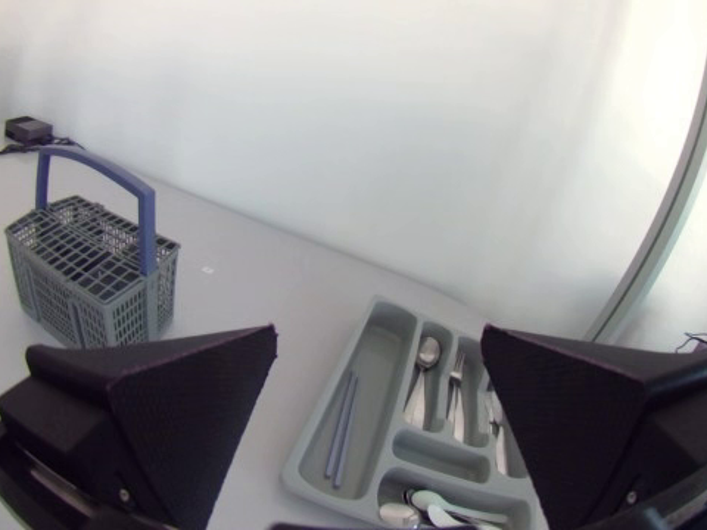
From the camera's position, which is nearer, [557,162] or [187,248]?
[187,248]

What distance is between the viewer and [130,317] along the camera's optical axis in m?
0.288

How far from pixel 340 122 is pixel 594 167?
2.035ft

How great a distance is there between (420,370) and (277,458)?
27.3 centimetres

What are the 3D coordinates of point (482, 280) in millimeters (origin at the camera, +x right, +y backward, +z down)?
(322, -797, 41)

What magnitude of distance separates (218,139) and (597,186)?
0.944 metres

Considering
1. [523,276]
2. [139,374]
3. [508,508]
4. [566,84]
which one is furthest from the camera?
[523,276]

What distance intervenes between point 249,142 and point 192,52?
30.1 cm

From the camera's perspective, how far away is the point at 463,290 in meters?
0.815

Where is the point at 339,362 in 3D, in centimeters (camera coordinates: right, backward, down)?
(-1.8, -40.2, 12.1)

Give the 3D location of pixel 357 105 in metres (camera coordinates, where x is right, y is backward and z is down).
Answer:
(0.003, -0.665, -0.344)

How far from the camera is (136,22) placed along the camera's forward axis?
0.608m

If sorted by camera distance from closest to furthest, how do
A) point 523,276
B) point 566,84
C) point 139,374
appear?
point 139,374 → point 566,84 → point 523,276

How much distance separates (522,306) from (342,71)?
2.426 ft

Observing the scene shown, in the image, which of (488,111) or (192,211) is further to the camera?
(192,211)

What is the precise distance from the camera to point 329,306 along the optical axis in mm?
585

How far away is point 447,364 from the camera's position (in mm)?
482

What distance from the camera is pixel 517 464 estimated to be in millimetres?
344

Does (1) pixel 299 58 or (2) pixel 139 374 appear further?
(1) pixel 299 58

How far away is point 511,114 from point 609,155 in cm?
28.8

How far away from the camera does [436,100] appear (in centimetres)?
63.9

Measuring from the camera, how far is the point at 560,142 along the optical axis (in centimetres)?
62.8

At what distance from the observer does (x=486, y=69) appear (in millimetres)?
592
